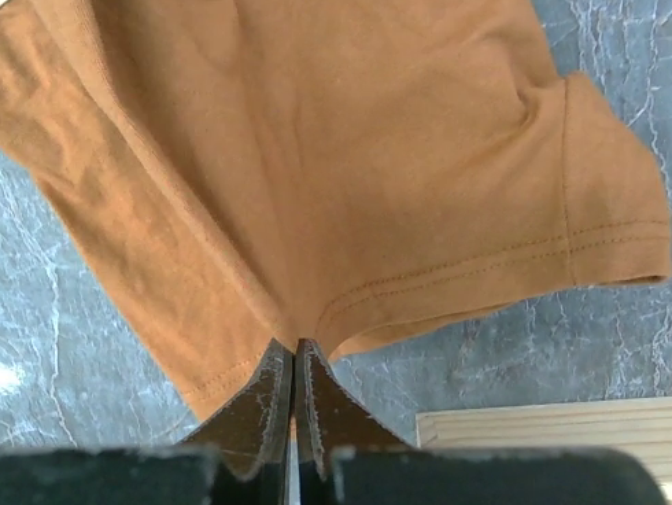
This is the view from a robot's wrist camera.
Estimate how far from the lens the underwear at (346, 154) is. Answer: 18.5 cm
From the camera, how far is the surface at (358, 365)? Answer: 21.9 cm
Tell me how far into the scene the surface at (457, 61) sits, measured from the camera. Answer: 17.4 cm
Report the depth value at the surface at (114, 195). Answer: 19.6 cm
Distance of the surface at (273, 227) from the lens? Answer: 16.6 cm
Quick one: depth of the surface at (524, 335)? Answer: 21.3 cm
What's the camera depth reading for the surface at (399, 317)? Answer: 19.6 cm
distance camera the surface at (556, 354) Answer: 21.5 cm
